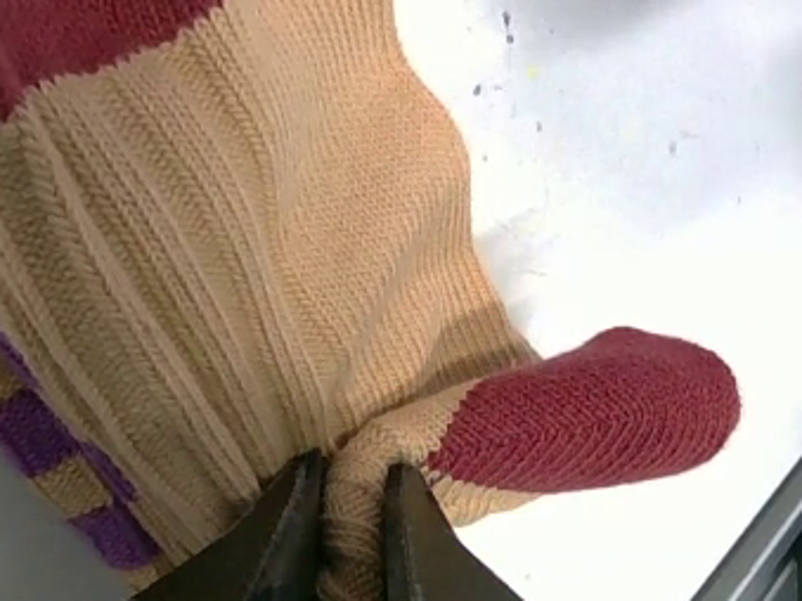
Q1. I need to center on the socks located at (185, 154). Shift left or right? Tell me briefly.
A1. Left!

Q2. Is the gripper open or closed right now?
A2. Closed on the fabric

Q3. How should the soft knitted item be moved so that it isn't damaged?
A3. Lift slowly, without stretching it

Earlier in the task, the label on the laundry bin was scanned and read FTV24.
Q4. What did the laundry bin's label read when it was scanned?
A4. FTV24

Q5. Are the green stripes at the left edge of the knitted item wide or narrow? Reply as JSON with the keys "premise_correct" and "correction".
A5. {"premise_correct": false, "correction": "The stripes at the left edge are purple and tan, not green."}

